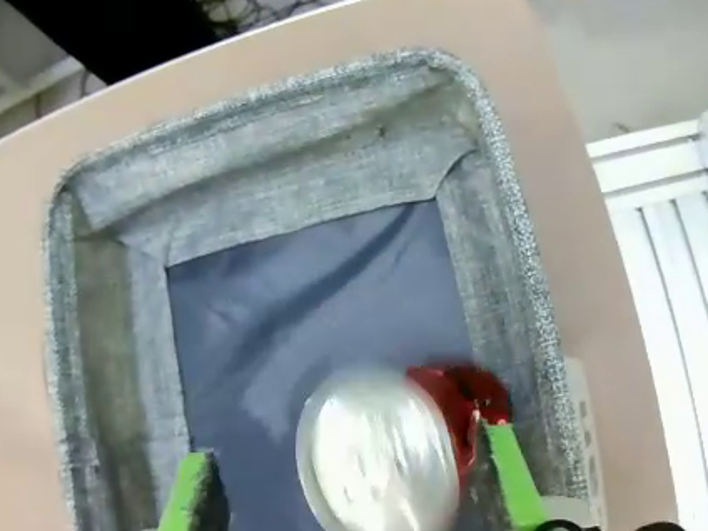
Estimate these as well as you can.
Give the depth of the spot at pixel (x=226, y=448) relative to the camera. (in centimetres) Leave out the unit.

30.9

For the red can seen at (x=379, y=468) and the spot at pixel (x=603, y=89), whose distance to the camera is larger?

spot at pixel (x=603, y=89)

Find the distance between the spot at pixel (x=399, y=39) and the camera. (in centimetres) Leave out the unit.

35.3

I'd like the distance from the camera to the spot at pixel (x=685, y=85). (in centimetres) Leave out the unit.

116.5

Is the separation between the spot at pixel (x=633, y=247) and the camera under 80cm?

yes

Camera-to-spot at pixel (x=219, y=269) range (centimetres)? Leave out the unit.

33.4

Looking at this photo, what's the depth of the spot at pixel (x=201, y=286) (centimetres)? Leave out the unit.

33.4

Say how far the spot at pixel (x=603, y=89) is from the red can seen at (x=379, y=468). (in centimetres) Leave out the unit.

124.1

